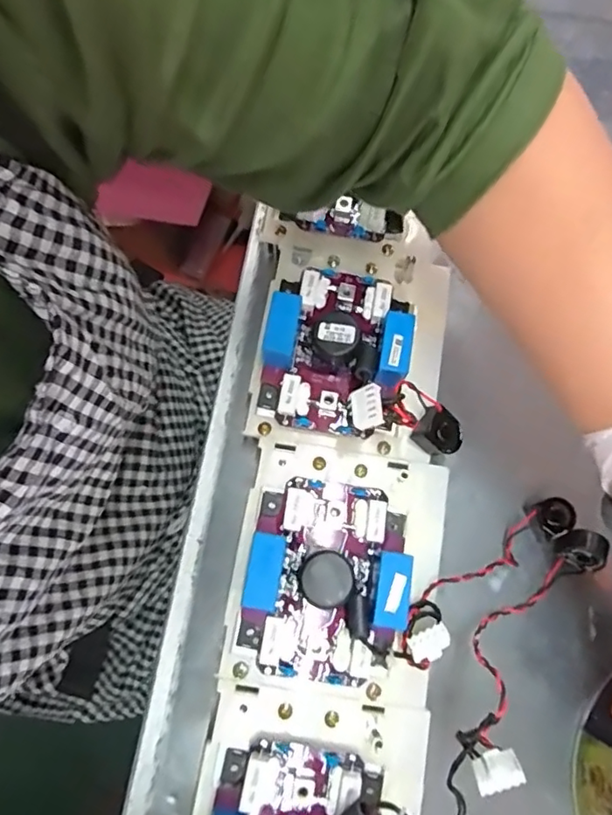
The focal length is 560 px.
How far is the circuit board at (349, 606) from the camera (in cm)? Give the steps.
Edges: (340, 482), (309, 681)
Actual size: about 10.4 cm
Size in pixels = sqrt((340 - 309)^2 + (681 - 482)^2) = 201 px
Depth = focal length * actual size / size in pixels = 560 * 10.4 / 201 = 29.0 cm
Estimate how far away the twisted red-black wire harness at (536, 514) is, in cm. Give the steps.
Edges: (398, 656), (559, 498)
Actual size: about 12.7 cm
Size in pixels = sqrt((559 - 398)^2 + (656 - 498)^2) = 226 px
Depth = focal length * actual size / size in pixels = 560 * 12.7 / 226 = 31.5 cm
